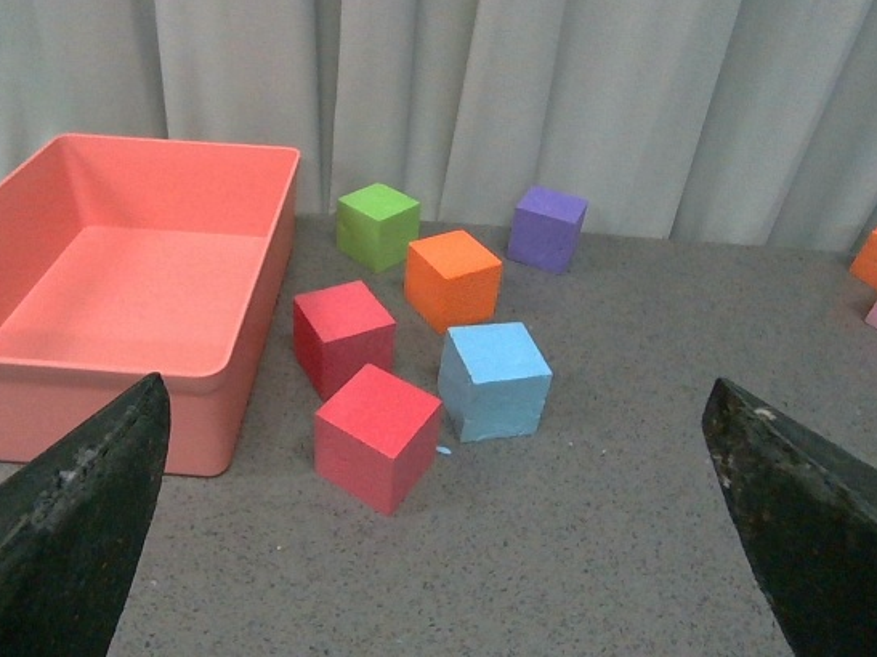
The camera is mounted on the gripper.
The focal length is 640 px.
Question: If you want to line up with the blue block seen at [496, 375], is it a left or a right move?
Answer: Right.

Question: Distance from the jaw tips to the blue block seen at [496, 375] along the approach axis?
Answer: 0.265 meters.

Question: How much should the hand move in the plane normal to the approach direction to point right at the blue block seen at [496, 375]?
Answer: Right 0.075 meters and down 0.202 meters.

